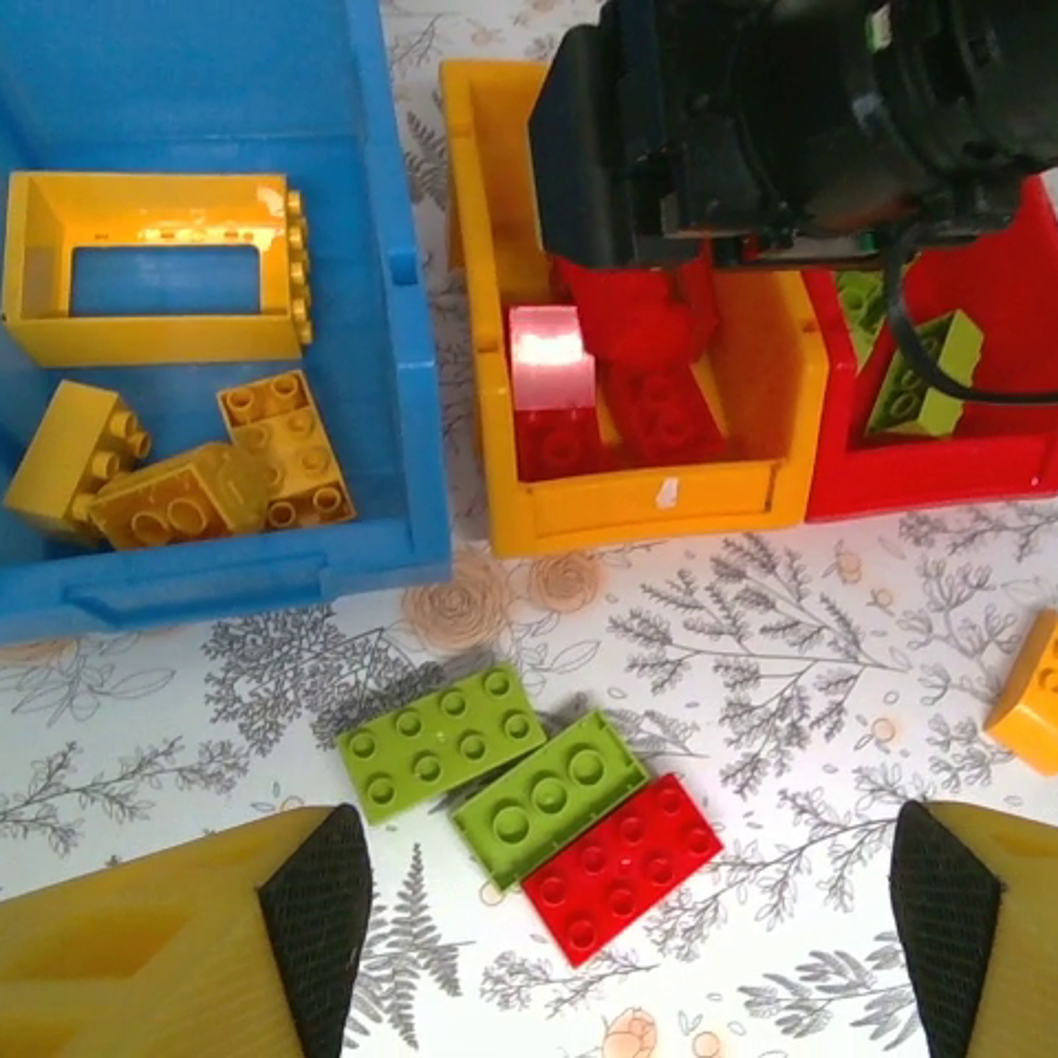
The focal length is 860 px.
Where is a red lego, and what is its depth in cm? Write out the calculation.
Position in the image: (653, 843)
Opposite edges: (547, 926), (697, 810)
Apparent size = sqrt((697 - 547)**2 + (926 - 810)**2) = 190 px
Real size ~ 6.2 cm
Depth = focal length * real size / apparent size = 860 * 6.2 / 190 = 28.1 cm
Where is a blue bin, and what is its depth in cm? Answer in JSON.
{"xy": [124, 87], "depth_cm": 33.7}
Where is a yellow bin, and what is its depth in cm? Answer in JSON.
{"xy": [761, 373], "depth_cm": 32.8}
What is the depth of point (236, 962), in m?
0.065
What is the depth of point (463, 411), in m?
0.352
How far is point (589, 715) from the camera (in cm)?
30.2
